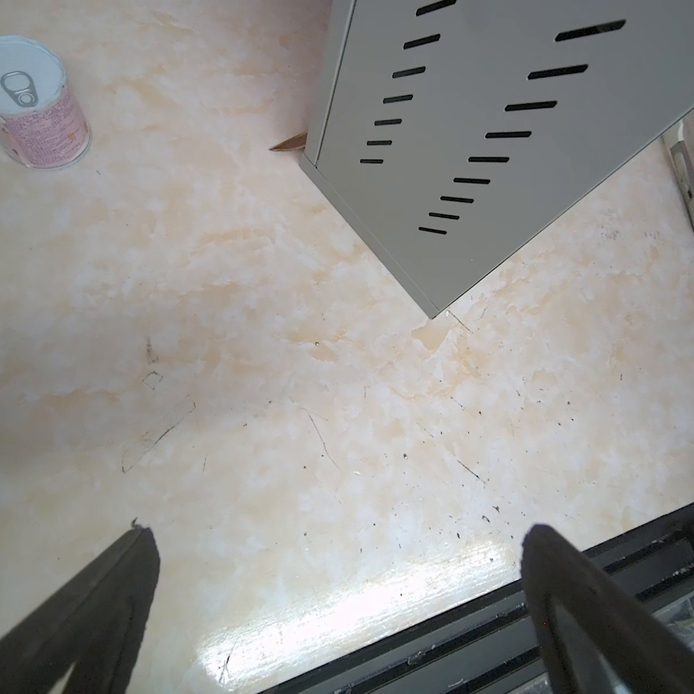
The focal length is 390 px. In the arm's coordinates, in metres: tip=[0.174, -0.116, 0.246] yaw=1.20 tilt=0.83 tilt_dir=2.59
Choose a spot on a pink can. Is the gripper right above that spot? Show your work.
Pink can: pixel (24, 102)
Going straight down, the gripper lands at: (275, 504)
Error right in the picture: about -0.213 m
Error up in the picture: about 0.280 m
Picture right, in the arm's axes = (cos(yaw), sin(yaw)) = (cos(1.20), sin(1.20)) = (0.362, 0.932)
Picture up, in the arm's axes = (-sin(yaw), cos(yaw)) = (-0.932, 0.362)
Move = error right * picture right + error up * picture up = -0.213 * (0.362, 0.932) + 0.280 * (-0.932, 0.362) = (-0.338, -0.097) m
Target = tip + move = (0.174, -0.116) + (-0.338, -0.097) = (-0.164, -0.213) m
Distance to move = sqrt((-0.338)^2 + (-0.097)^2) = 0.352 m
Lined up (within 0.02 m)? 0.352 >= 0.02, so no
